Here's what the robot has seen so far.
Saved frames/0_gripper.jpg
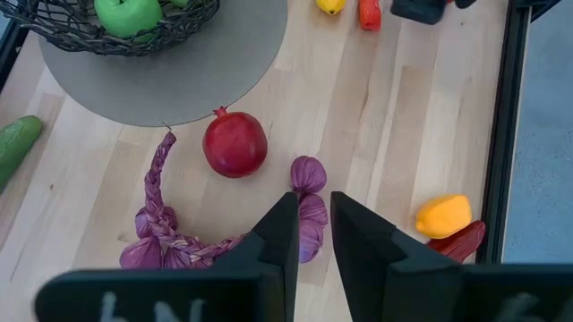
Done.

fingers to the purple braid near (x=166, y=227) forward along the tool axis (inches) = 7.5
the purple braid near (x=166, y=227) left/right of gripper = left
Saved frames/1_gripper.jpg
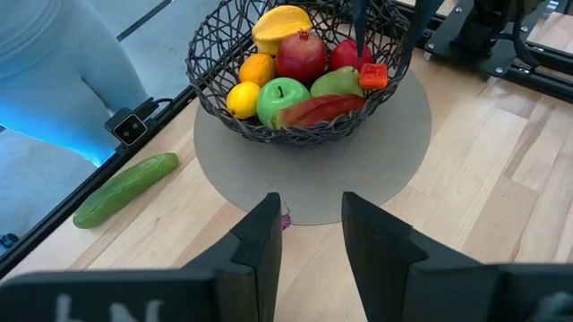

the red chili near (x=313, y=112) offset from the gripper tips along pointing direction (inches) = 10.1
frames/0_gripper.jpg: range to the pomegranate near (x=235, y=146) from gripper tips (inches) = 9.4
